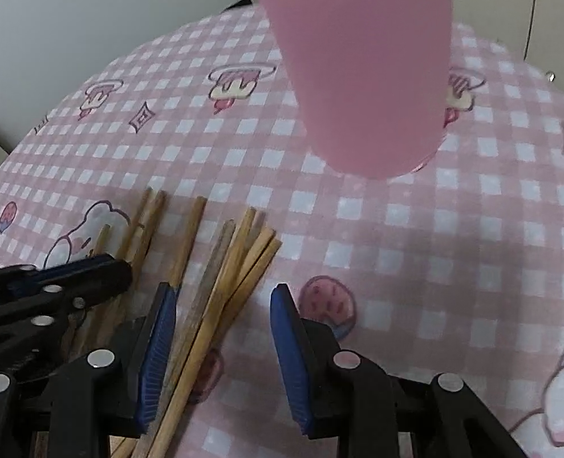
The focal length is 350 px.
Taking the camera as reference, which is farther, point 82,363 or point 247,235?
point 247,235

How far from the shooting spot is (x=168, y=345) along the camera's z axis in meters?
0.101

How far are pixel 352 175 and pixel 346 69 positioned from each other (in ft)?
0.223

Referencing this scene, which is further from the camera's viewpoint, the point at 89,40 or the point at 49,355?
the point at 89,40

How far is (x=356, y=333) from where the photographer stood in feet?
0.462

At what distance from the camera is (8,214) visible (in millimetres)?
239

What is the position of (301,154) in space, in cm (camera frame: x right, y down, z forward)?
(1.1, -4.0, 19.0)

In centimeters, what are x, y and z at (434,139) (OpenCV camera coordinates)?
(7.7, -4.2, 16.0)

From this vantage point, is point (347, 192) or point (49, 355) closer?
point (49, 355)

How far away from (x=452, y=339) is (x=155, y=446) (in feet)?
0.434

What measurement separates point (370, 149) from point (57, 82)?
5.002ft

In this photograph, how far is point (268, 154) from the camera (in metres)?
0.196

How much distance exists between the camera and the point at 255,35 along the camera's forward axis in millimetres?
260

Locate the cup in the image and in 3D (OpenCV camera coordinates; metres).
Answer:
(359,63), at (0.029, -0.057, 0.112)

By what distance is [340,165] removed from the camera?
175 mm

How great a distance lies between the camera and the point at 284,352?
100 millimetres

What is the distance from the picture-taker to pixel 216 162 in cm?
20.3

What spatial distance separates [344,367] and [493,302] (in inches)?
3.59
